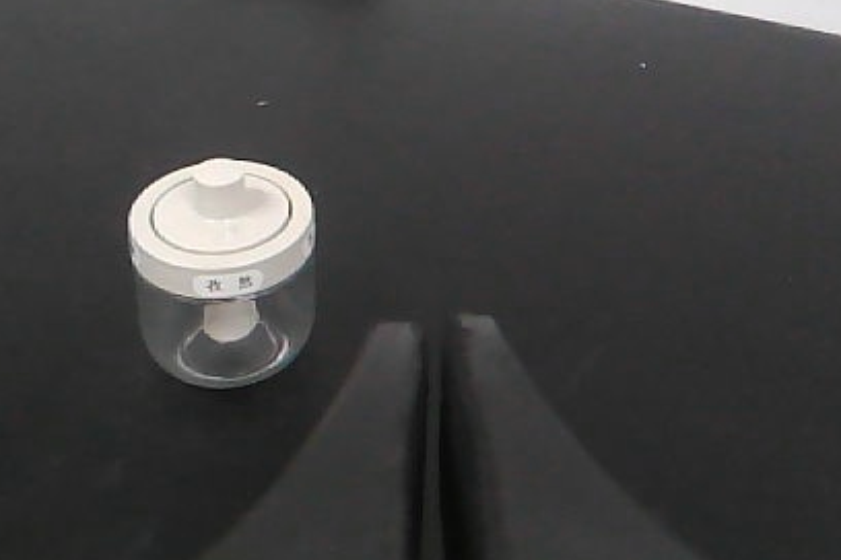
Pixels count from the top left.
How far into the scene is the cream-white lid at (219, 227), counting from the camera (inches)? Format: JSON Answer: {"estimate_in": 17}
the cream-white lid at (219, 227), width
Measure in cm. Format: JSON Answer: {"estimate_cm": 8}
